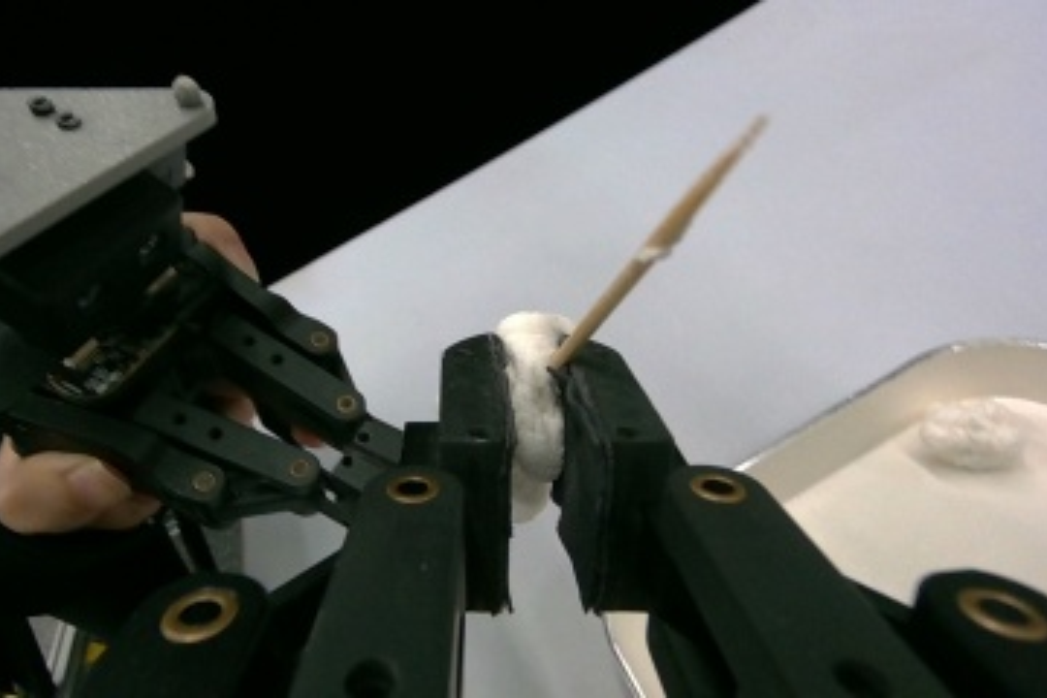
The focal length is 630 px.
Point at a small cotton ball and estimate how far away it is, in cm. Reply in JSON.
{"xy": [969, 431], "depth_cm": 16.7}
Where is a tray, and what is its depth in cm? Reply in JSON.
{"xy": [905, 516], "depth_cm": 17.3}
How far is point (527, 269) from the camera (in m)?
0.34
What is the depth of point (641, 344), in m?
0.27
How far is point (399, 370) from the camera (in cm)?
32.9
